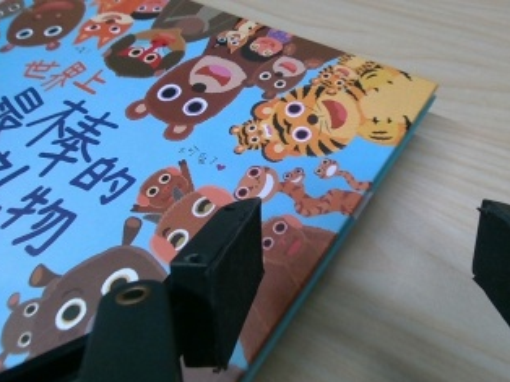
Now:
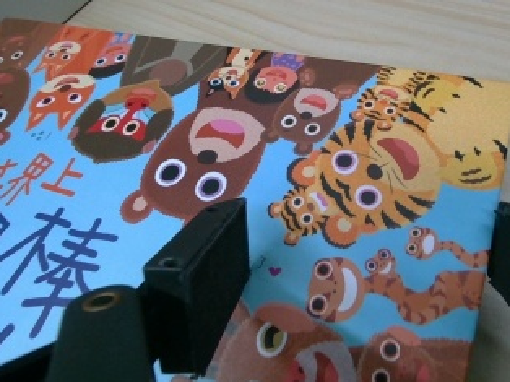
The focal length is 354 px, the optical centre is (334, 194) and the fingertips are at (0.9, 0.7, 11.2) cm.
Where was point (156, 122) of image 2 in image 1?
[169, 58]
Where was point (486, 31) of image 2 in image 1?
[426, 26]
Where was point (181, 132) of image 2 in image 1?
[185, 68]
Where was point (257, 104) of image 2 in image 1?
[246, 60]
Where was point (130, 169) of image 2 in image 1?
[141, 85]
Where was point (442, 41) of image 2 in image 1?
[393, 31]
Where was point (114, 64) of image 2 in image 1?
[151, 12]
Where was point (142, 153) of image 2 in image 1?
[152, 76]
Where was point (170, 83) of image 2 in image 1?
[189, 33]
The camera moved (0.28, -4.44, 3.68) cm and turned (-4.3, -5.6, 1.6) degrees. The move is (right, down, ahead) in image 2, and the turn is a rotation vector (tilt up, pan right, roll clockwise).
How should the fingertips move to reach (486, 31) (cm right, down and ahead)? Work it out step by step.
In image 1: (426, 26)
Lens distortion: small
With the camera's turn undone = (426, 26) rotated by (4.3, 5.6, -1.6) degrees = (463, -17)
Shift in y = -17 - 31 = -48 px
Pixels from centre = -17 - 194 = -211 px
Depth = (focal length × move down - pixels from centre × move ahead) / shift = (354 × (-4.44) - (-211) × 3.68) / (-48) = (-1571.76 - (-776.48)) / (-48) = -795.28 / (-48) = 16.6 cm
Right of the camera ≈ 7.2 cm
Down from the camera ≈ -7.7 cm
Offset = (right, down, depth) - fingertips = (7.2, -7.7, 16.6) - (0.9, 0.7, 11.2) = (6.3, -8.4, 5.4) cm
If I closed now, would that point be between the fingertips? no
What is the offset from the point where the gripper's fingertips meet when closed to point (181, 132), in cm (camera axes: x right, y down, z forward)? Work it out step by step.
In image 1: (185, 68)
Lens distortion: small
With the camera's turn undone = (185, 68) rotated by (4.3, 5.6, -1.6) degrees = (217, 46)
Shift in y = 46 - 132 = -86 px
Pixels from centre = 46 - 194 = -148 px
Depth = (focal length × move down - pixels from centre × move ahead) / shift = (354 × (-4.44) - (-148) × 3.68) / (-86) = (-1571.76 - (-544.64)) / (-86) = -1027.12 / (-86) = 11.9 cm
Right of the camera = (x - centre x) × depth / focal length = (181 - 334) × 11.9 / 354 = -5.1 cm
Down from the camera = (y - centre y) × depth / focal length = (132 - 194) × 11.9 / 354 = -2.1 cm
Offset = (right, down, depth) - fingertips = (-5.1, -2.1, 11.9) - (0.9, 0.7, 11.2) = (-6.0, -2.8, 0.7) cm
If I closed now, would that point be between the fingertips? no
